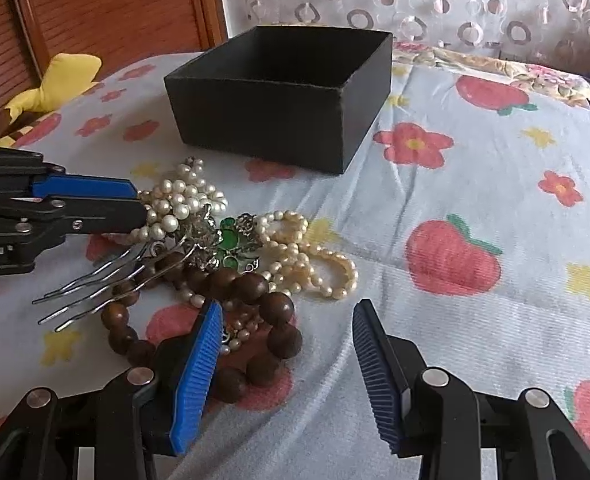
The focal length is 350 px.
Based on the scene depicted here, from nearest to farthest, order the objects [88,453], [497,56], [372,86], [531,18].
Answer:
[88,453]
[372,86]
[531,18]
[497,56]

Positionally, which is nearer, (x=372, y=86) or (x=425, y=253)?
(x=425, y=253)

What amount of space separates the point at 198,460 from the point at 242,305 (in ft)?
0.219

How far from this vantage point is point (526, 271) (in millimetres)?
146

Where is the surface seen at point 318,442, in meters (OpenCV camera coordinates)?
(0.009, 0.071, 0.109)

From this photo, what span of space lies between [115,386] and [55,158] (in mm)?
296

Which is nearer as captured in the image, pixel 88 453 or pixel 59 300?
pixel 88 453

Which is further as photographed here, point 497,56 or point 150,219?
point 497,56

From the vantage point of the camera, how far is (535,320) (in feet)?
0.421

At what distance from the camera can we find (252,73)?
0.961 feet

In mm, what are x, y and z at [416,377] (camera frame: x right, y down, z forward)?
(29, 34, 78)

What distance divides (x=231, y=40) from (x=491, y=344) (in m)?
0.280

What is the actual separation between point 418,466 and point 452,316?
65mm

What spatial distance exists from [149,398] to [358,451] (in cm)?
7.5

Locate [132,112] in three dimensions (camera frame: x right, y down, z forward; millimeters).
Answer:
(-164, -127, 314)

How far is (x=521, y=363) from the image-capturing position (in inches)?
4.61

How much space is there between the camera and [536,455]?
48 mm

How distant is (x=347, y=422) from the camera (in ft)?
0.373

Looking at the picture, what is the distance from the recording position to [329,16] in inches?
70.76

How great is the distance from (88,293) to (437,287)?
17.2 centimetres

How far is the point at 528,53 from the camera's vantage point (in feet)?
4.722

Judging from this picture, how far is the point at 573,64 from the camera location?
131.9cm

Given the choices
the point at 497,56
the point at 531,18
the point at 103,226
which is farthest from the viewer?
the point at 497,56
